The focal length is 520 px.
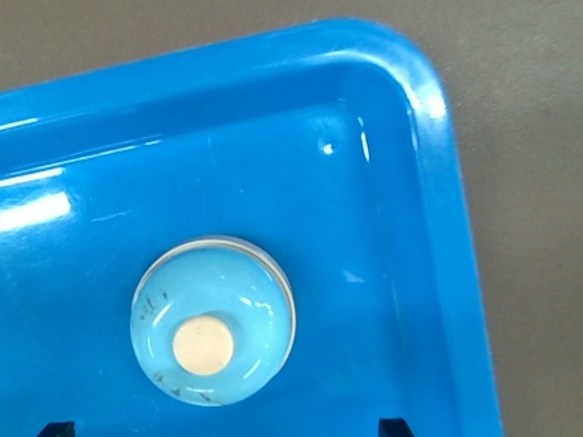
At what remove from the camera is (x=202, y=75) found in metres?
0.172

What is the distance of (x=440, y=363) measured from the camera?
0.619 feet

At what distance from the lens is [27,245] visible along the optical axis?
20.4 centimetres

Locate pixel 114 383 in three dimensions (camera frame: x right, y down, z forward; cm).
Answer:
(-7.4, 6.9, 20.9)

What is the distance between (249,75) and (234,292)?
0.073 meters

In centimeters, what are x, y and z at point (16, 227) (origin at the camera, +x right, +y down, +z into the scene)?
(-11.2, 0.4, 20.3)

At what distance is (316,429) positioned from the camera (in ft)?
0.696

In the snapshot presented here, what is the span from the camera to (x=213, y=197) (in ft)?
0.672

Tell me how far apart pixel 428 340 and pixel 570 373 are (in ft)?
0.234

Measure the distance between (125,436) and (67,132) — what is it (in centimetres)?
12.8

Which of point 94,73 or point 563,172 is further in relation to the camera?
point 563,172

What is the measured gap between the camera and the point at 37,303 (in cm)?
20.5

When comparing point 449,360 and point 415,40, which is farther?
point 415,40

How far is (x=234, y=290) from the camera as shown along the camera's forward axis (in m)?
0.175

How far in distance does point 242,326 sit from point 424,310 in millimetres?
68

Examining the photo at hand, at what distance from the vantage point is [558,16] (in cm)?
20.7

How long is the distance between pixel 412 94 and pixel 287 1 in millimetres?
67

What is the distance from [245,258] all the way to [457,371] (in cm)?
8.5

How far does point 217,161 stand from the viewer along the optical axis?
0.204 m

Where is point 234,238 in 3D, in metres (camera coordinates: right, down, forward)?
(-0.023, 0.008, 0.203)

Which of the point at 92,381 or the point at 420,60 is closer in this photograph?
the point at 420,60
